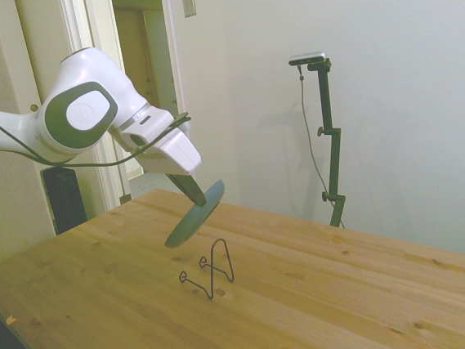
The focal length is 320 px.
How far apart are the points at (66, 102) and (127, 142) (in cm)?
12.6
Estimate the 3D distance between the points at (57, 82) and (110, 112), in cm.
9.2
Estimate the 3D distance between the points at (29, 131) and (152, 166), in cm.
22.0
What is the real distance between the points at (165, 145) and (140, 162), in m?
0.17
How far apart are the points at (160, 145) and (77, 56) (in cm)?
18.8
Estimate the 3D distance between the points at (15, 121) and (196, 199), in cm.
33.8
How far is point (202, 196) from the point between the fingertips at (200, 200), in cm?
1.2
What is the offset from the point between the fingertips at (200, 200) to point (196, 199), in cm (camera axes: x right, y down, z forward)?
-0.8, -0.5, -1.6
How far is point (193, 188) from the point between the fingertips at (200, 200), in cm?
3.8
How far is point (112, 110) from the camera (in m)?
0.49
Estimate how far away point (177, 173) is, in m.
0.59
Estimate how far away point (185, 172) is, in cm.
60.4
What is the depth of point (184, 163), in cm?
51.4
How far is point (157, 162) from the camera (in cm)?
58.8
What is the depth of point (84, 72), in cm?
49.8
